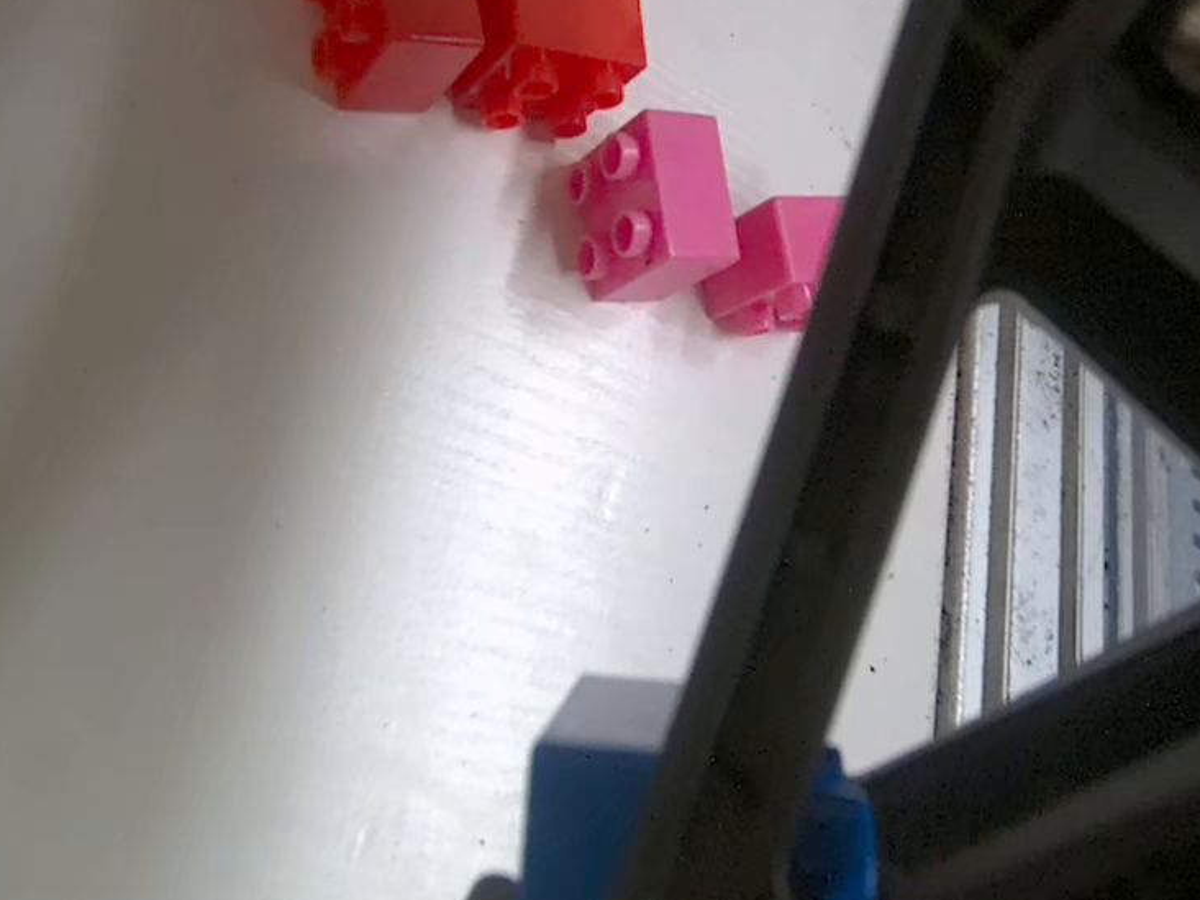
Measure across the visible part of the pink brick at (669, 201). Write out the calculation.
True span ~ 3.5 cm
Edges: (577, 216), (728, 193)
Span in the image = sqrt((728 - 577)**2 + (216 - 193)**2) = 153 px
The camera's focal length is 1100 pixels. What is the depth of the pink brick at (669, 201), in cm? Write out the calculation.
Distance from the camera = focal length * true span / span in the image = 1100 * 3.5 / 153 = 25.2 cm
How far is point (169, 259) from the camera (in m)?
0.199
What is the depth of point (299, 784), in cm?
19.0
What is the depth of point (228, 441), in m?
0.197
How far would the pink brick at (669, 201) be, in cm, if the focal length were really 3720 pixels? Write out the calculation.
Distance from the camera = focal length * true span / span in the image = 3720 * 3.5 / 153 = 85.1 cm
